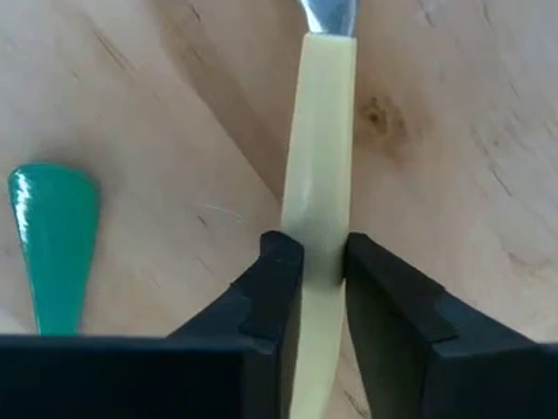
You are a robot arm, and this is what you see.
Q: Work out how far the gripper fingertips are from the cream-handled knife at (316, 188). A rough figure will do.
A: roughly 2 centimetres
